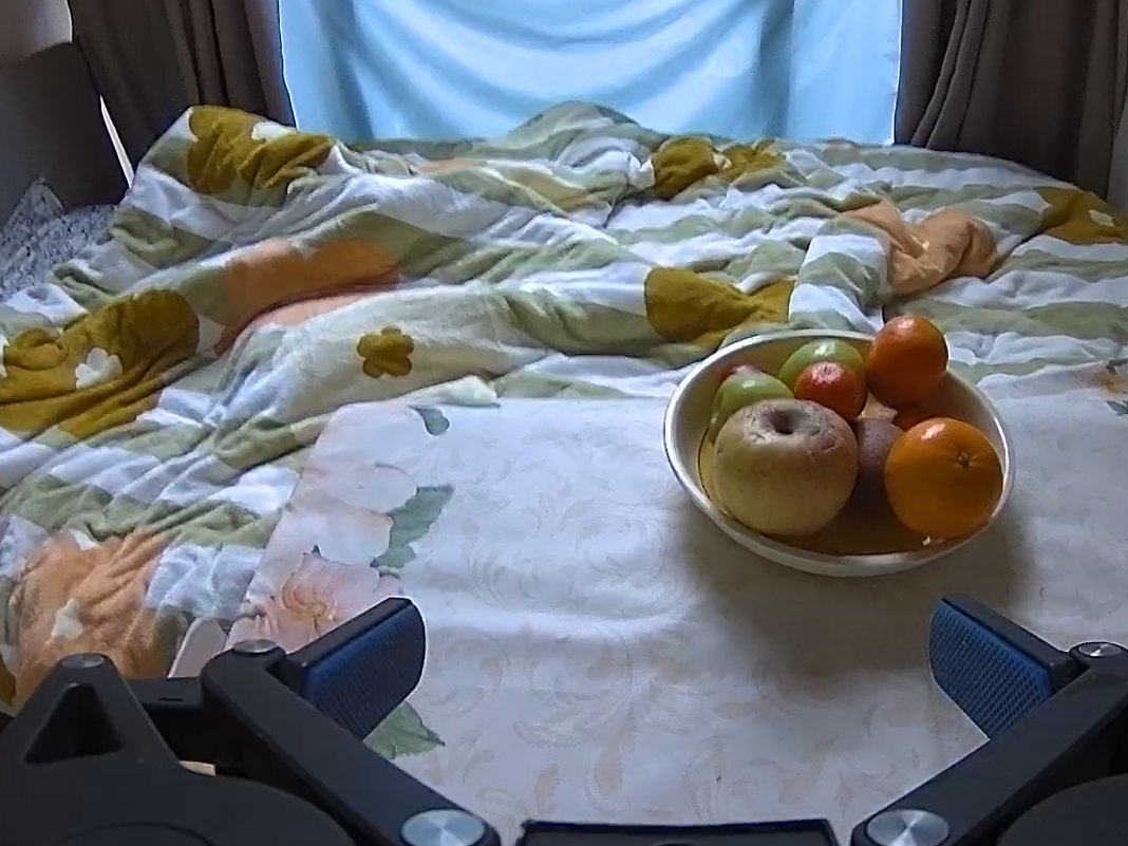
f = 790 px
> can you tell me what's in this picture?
a bowl of mixed fruit sits on a pale floral cloth in front of a rumpled blanket and a curtained window, with two gripper jaws in the foreground.
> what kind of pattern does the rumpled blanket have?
stripes with flower shapes
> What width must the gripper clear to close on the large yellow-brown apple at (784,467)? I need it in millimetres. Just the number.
67
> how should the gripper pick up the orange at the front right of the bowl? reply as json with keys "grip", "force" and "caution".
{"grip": "close the jaws around opposite sides of the orange", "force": "gentle but firm", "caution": "avoid hitting the bowl rim or knocking the other fruit"}
